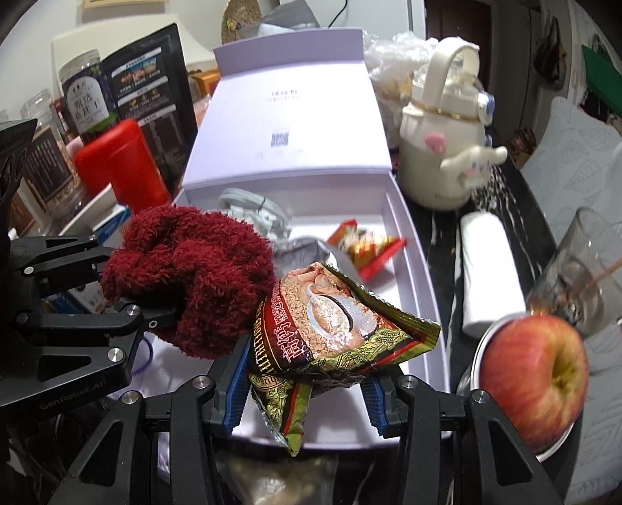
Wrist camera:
Input: i need the depth for the spot at pixel (247, 359)
1: 2.7 cm 2: 9.1 cm 3: 5.0 cm 4: 16.5 cm
Output: 2: 9.1 cm
Input: Which one is closer up, the spot at pixel (227, 111) or the spot at pixel (260, 451)?
1: the spot at pixel (260, 451) 2: the spot at pixel (227, 111)
Output: 1: the spot at pixel (260, 451)
Input: I want to know how far the spot at pixel (284, 406) is from the camera.
1: 7.8 cm 2: 16.4 cm
Output: 1: 7.8 cm
Input: camera distance: the spot at pixel (193, 181) less than the spot at pixel (223, 221)?
1: Yes 2: No
Output: 2: No
Input: Range to the spot at pixel (234, 115)?
1: 10.5 cm 2: 27.1 cm 3: 43.5 cm 4: 16.8 cm
Output: 2: 27.1 cm
Input: Report the point-to-point distance between the spot at pixel (247, 359) and the spot at pixel (193, 181).
1: 41.2 cm 2: 22.3 cm 3: 12.1 cm
Output: 2: 22.3 cm
Input: Distance between the spot at pixel (234, 115) and the spot at pixel (227, 111) please
(in cm)
Output: 1.8 cm
